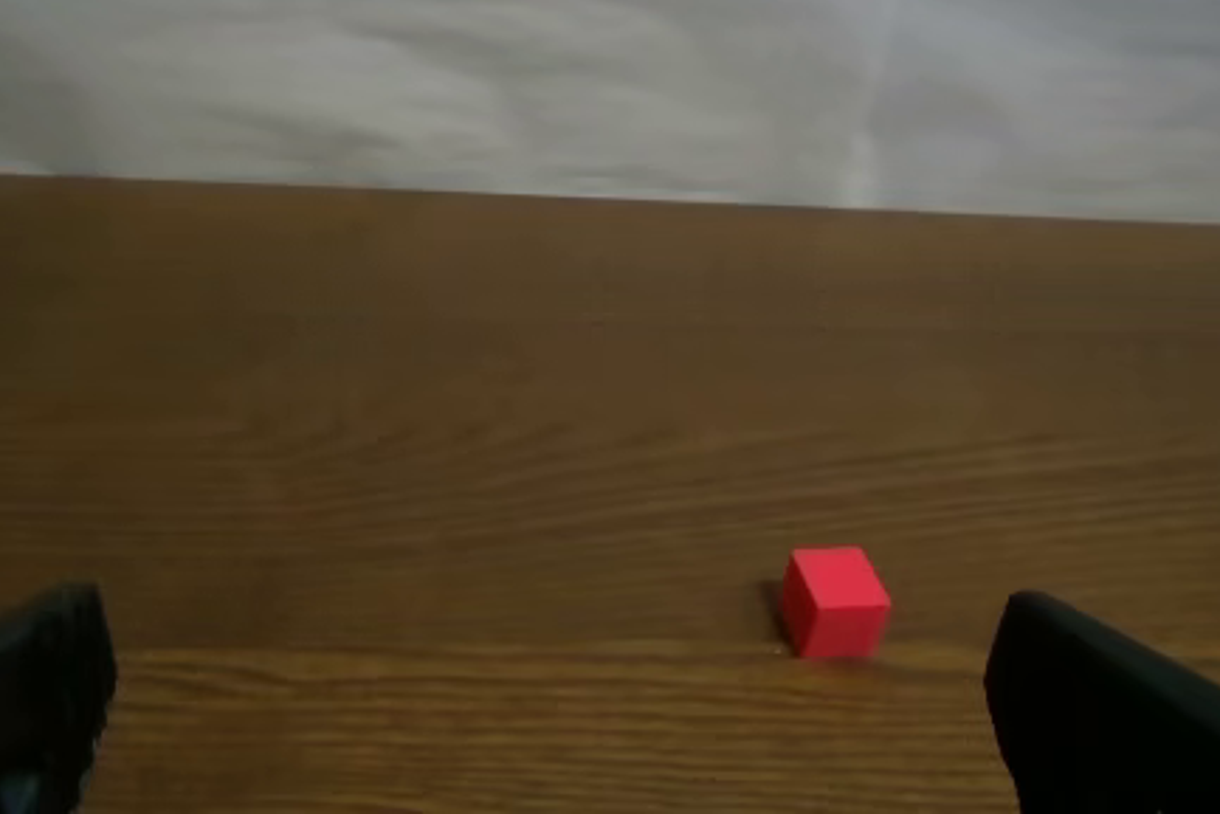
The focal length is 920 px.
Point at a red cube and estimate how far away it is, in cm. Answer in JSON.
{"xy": [835, 601], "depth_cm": 30.0}
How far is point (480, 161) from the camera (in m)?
0.635
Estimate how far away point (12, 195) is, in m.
0.590
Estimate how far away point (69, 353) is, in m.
0.438
